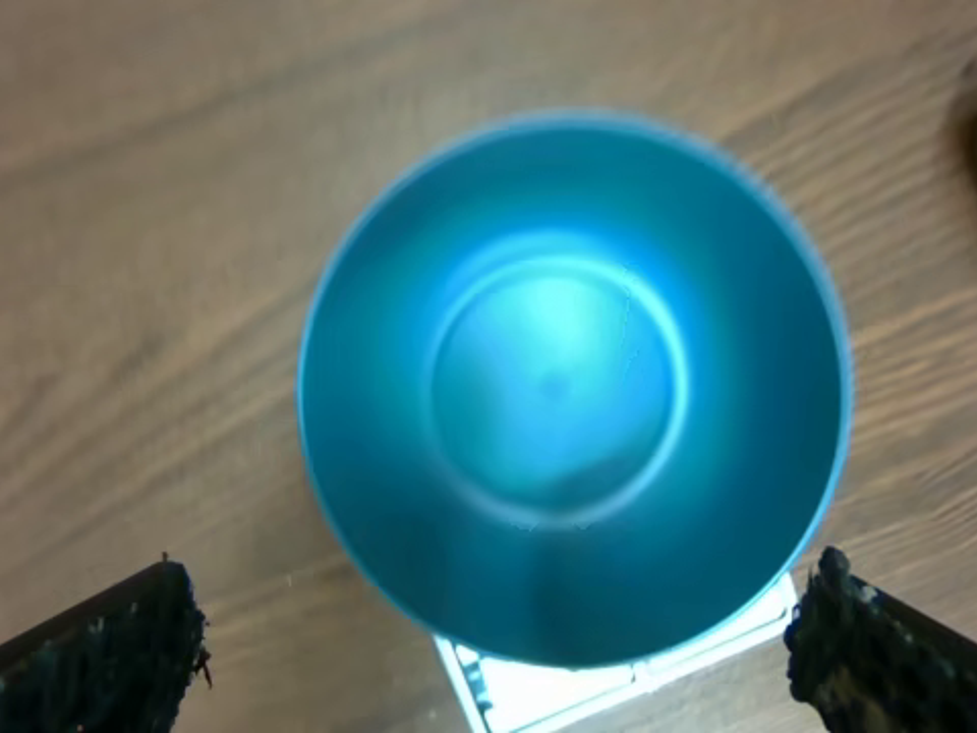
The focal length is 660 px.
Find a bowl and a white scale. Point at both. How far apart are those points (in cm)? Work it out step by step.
Bowl: pixel (575, 406), depth: about 26.4 cm
White scale: pixel (520, 699), depth: about 28.3 cm
Difference in the image plane: about 12.9 cm
Depth difference = 28.3 - 26.4 = 1.9 cm
Straight-line distance = sqrt(difference in the image plane^2 + depth difference^2) = sqrt(12.9^2 + 1.9^2) = 13.0 cm
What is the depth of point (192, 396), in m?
0.291
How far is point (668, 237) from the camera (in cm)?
23.7
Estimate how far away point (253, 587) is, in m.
0.291
